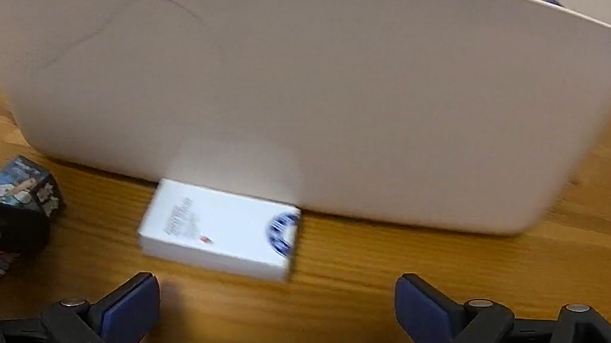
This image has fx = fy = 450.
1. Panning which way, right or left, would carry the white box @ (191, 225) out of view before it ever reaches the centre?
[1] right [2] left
[1]
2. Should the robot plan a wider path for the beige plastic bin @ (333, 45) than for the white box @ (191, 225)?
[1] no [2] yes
[2]
